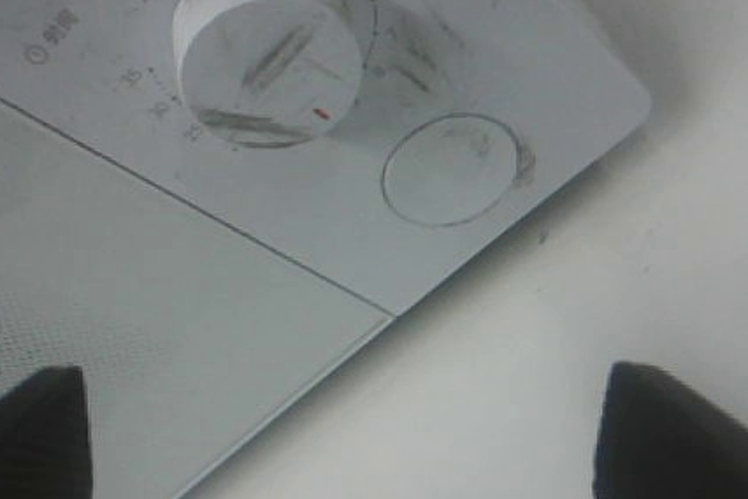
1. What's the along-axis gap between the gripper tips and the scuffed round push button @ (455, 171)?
roughly 10.3 centimeters
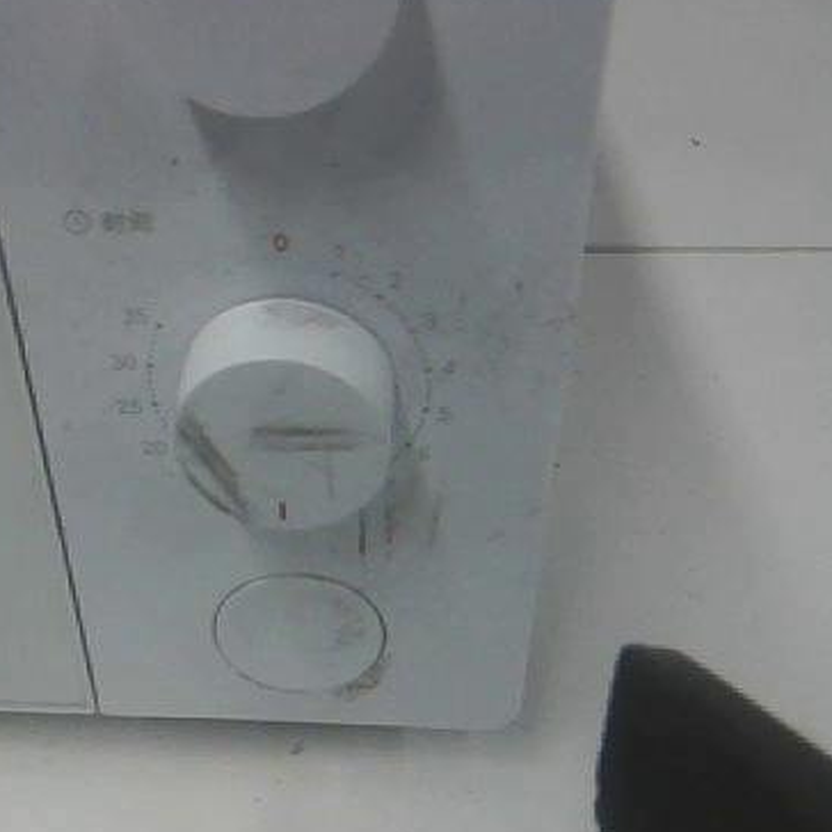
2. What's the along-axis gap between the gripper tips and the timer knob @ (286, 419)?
roughly 6.8 centimeters
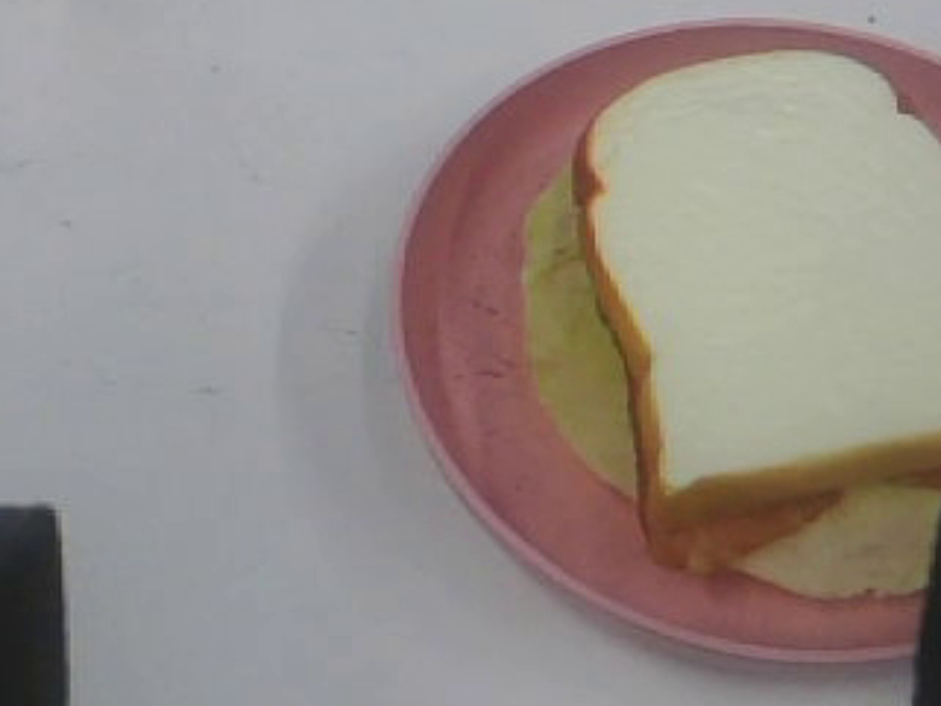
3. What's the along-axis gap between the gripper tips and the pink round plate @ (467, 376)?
roughly 26.9 centimeters
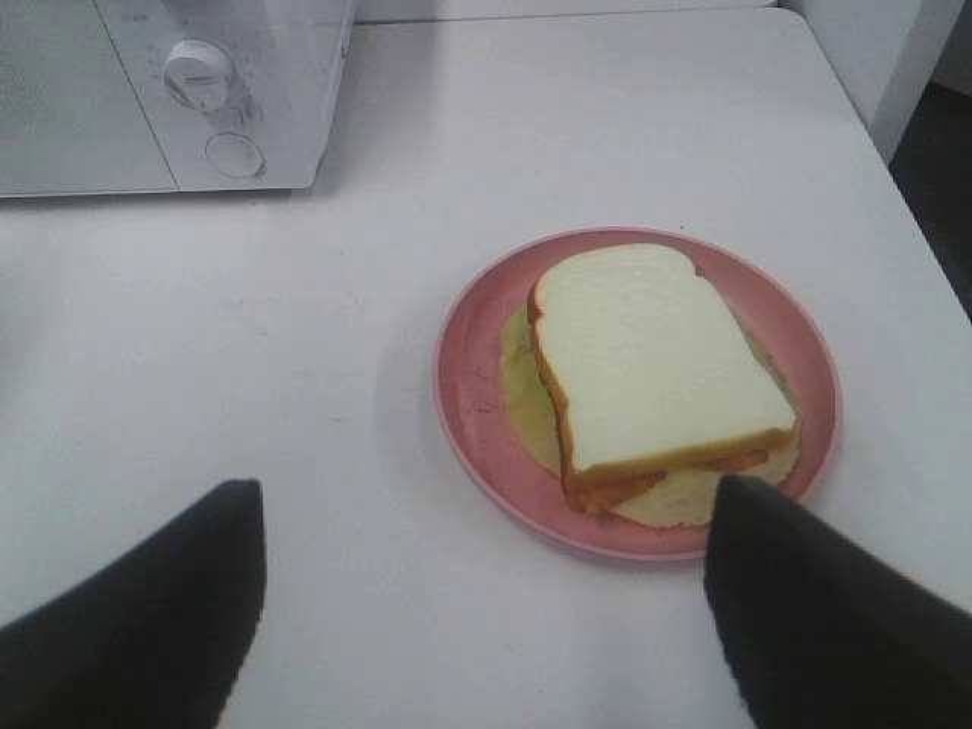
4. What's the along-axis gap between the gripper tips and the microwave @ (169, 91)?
roughly 38.4 centimeters
